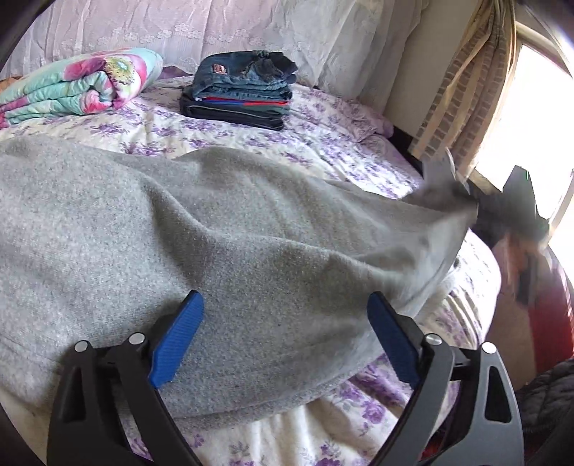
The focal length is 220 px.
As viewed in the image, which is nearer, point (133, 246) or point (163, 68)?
point (133, 246)

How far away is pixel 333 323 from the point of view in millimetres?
114

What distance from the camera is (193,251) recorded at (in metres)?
0.115

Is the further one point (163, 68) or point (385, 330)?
point (163, 68)

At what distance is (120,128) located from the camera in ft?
0.713

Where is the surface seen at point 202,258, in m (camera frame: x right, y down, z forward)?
(-0.045, 0.013, 0.115)

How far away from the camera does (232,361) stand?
9.0 centimetres

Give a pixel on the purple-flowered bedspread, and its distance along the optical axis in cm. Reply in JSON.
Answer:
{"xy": [323, 143], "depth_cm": 54.2}

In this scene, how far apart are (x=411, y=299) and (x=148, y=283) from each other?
0.167 metres

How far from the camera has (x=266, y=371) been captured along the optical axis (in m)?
0.091

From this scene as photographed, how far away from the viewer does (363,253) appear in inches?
6.42

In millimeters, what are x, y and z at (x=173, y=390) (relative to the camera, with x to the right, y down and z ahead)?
(-48, 67, 69)

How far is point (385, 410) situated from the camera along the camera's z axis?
0.308 feet

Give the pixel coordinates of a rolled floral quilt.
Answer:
[79,86]

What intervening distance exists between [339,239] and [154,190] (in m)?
0.138

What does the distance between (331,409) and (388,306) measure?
6.6cm

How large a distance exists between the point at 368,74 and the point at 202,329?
1.111 metres

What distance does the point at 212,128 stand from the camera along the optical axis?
13.88 inches

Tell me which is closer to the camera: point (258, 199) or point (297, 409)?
point (297, 409)
